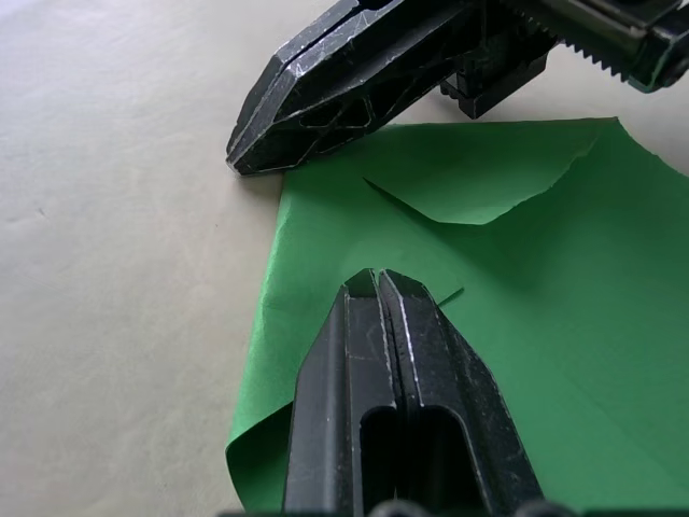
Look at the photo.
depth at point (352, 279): 8.0 cm
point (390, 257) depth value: 10.5 cm
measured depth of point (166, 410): 8.3 cm
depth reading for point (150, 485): 7.6 cm
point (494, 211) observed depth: 10.8 cm
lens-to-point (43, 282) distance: 9.5 cm
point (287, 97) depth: 9.8 cm
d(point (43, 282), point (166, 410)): 4.2 cm
